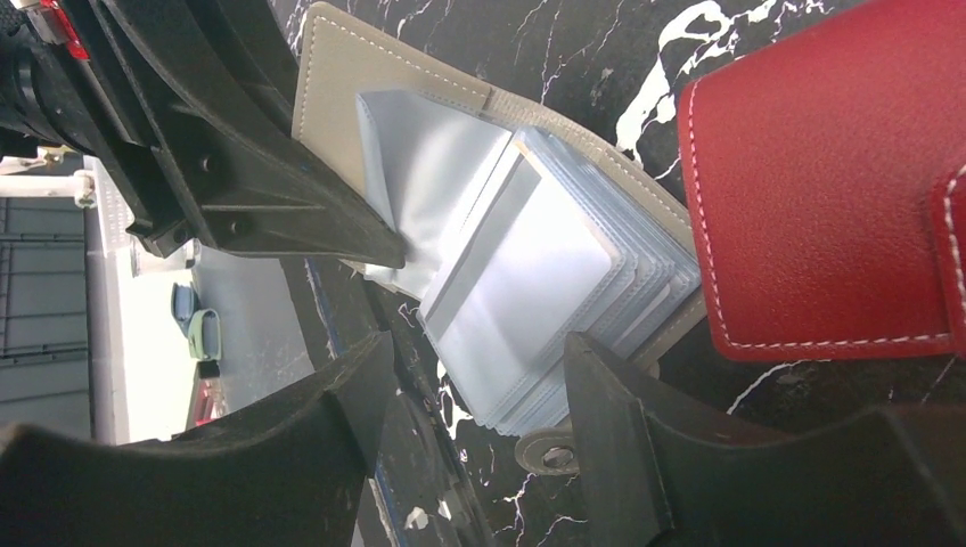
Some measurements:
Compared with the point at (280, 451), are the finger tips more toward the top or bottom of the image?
The finger tips are closer to the top edge than the point at (280, 451).
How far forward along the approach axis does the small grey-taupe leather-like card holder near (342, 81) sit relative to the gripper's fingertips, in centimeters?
I'd say 6.6 centimeters.
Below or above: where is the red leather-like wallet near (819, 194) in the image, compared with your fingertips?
The red leather-like wallet near (819, 194) appears above the fingertips in the image.
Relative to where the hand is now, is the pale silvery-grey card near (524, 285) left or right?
Should be right.
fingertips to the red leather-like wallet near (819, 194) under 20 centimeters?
yep
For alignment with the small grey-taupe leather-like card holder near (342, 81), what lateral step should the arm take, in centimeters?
From here, 4.2 centimeters left.
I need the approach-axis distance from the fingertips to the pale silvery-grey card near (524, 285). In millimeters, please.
18 millimeters more.
